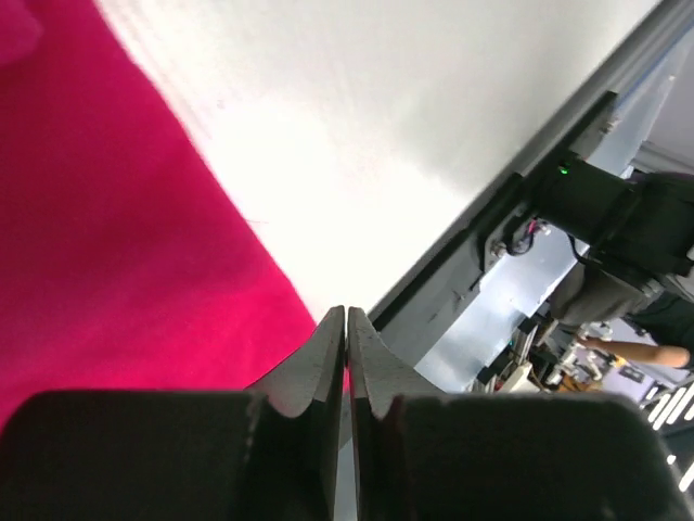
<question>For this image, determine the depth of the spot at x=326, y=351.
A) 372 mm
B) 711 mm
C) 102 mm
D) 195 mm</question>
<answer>C</answer>
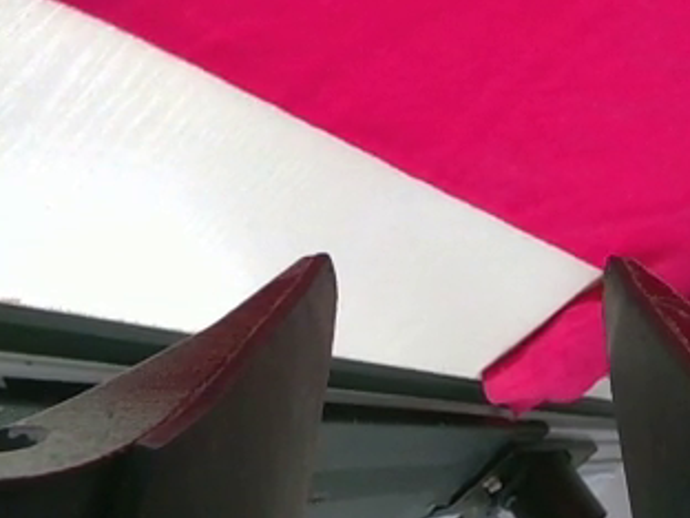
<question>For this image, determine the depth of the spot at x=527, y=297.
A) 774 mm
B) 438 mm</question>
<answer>B</answer>
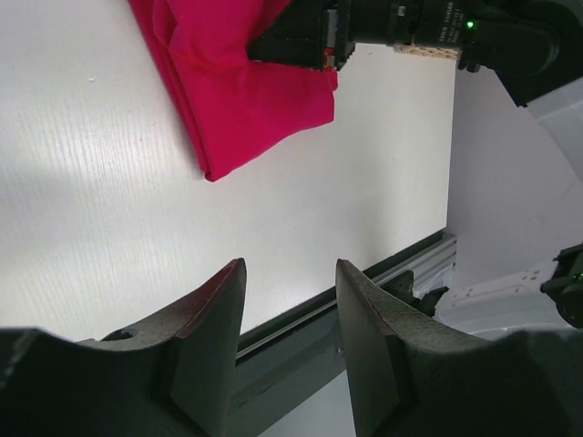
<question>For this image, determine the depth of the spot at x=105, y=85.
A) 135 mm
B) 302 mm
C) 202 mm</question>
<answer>B</answer>
